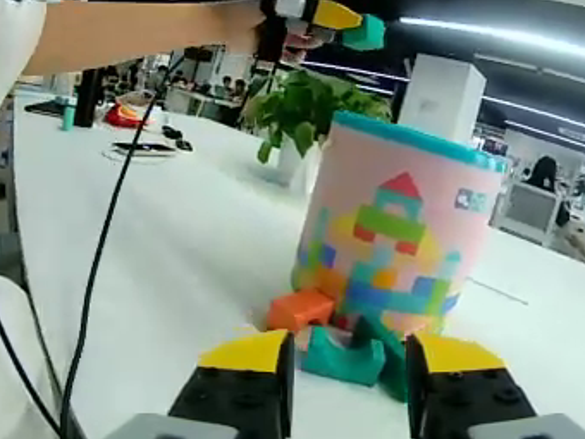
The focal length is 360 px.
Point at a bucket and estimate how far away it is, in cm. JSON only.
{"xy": [401, 204], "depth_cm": 31.1}
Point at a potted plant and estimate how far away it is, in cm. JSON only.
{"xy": [295, 114], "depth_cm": 79.4}
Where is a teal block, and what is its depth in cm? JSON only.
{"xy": [355, 364], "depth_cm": 25.5}
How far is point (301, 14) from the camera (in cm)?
34.4
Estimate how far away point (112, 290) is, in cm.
26.7
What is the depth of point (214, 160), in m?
0.955
